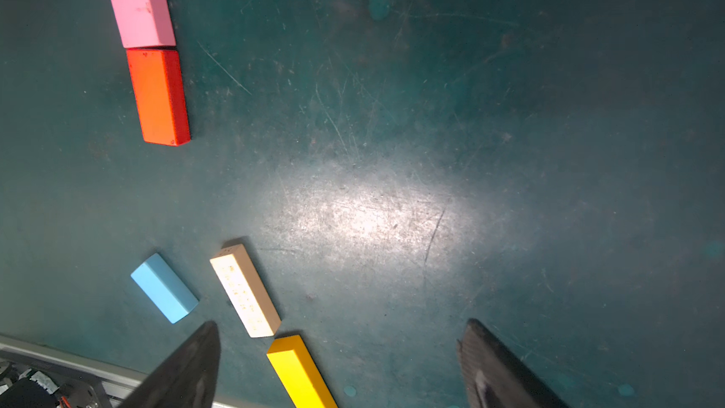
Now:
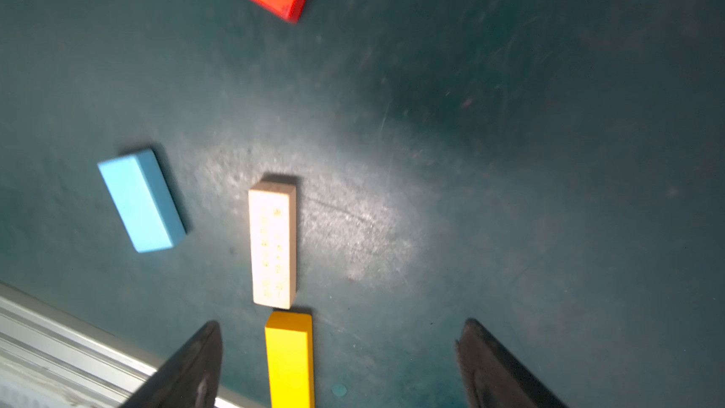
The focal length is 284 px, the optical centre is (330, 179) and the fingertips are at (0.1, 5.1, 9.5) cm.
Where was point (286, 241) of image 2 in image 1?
[247, 286]
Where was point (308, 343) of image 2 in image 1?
[301, 357]
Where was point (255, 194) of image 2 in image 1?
[214, 261]
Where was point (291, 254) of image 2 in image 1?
[259, 294]
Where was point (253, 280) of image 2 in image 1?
[242, 321]
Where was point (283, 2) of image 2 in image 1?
[169, 138]
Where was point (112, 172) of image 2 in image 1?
[137, 277]
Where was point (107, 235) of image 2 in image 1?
[159, 317]
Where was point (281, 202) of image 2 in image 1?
[230, 260]
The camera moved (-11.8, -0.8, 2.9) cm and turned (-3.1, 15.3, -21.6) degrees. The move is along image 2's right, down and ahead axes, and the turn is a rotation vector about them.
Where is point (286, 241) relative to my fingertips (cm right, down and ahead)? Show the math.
Same point in image 1: (247, 286)
Lens distortion: small
Without the rotation = (247, 286) rotated by (3.1, -15.3, 21.6) degrees = (122, 225)
Parallax in x = 122 - 286 = -164 px
Pixels from centre = 122 - 330 = -208 px
Depth = (focal length * move right - pixels from centre * move ahead) / parallax = (284 * (-11.8) - (-208) * 2.9) / (-164) = (-3351.2 - (-603.2)) / (-164) = -2748 / (-164) = 16.8 cm
Right of the camera ~ -2.6 cm
Down from the camera ~ 3.5 cm
From the fingertips = (right, down, depth) - fingertips = (-2.6, 3.5, 16.8) - (0.1, 5.1, 9.5) = (-2.7, -1.6, 7.3) cm
Between the fingers? no
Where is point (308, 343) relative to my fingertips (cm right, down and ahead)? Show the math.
Same point in image 1: (301, 357)
Lens distortion: small
Without the rotation = (301, 357) rotated by (3.1, -15.3, 21.6) degrees = (157, 313)
Parallax in x = 157 - 308 = -151 px
Pixels from centre = 157 - 330 = -173 px
Depth = (focal length * move right - pixels from centre * move ahead) / parallax = (284 * (-11.8) - (-173) * 2.9) / (-151) = (-3351.2 - (-501.7)) / (-151) = -2849.5 / (-151) = 18.9 cm
Right of the camera ~ -1.5 cm
Down from the camera ~ 10.2 cm
From the fingertips = (right, down, depth) - fingertips = (-1.5, 10.2, 18.9) - (0.1, 5.1, 9.5) = (-1.6, 5.1, 9.4) cm
Between the fingers? no
